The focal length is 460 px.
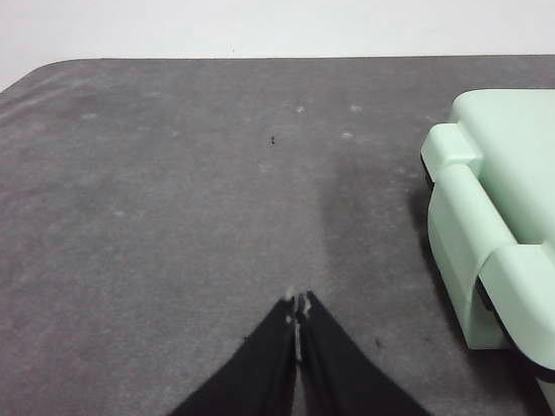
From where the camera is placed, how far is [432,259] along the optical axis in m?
0.304

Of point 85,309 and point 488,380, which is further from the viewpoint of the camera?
point 85,309

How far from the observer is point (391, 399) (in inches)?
2.88

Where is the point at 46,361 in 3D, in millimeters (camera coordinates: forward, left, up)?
(250, 121, -81)

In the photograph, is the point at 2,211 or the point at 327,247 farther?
the point at 2,211

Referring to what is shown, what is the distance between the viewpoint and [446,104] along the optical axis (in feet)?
1.700

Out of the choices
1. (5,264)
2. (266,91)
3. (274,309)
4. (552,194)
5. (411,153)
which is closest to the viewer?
(274,309)

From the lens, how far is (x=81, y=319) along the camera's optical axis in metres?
0.274

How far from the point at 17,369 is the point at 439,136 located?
0.272 metres

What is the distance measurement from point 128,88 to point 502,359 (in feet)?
1.699

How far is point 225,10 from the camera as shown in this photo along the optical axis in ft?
2.127

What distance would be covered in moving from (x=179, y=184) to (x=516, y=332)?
0.942ft

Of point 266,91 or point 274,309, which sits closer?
point 274,309

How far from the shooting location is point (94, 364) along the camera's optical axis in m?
0.247

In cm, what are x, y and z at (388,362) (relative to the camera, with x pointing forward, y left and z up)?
(24.0, -5.8, -8.1)

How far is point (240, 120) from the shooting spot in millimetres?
498

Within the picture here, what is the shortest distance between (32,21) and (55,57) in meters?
0.053

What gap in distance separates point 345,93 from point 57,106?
0.337 m

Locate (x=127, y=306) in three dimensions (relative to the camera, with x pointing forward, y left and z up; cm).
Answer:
(28.1, 8.9, -5.9)

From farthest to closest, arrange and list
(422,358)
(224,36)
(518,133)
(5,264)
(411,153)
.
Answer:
(224,36)
(411,153)
(5,264)
(518,133)
(422,358)

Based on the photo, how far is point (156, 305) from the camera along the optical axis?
0.921 ft

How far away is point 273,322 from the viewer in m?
0.102

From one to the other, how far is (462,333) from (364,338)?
0.180 feet
